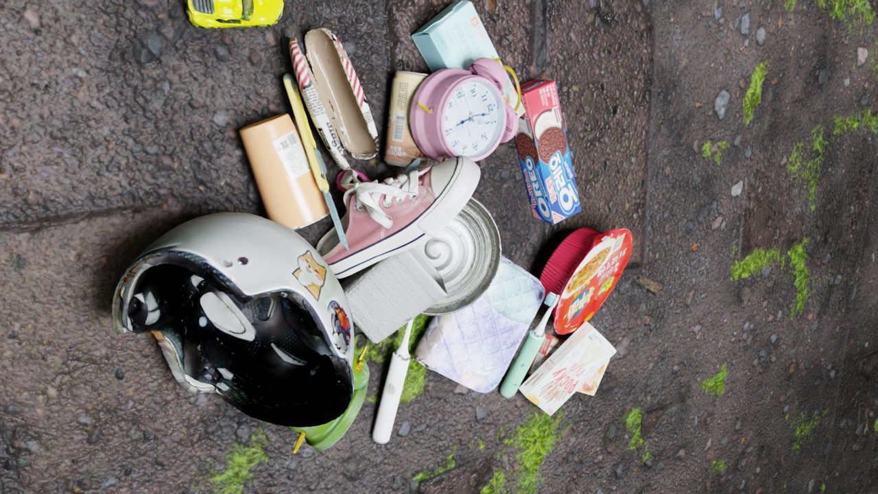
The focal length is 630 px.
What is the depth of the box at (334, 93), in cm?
73.7
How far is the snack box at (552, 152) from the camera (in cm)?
92.6
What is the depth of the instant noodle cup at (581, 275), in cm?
98.2
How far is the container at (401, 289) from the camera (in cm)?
80.8
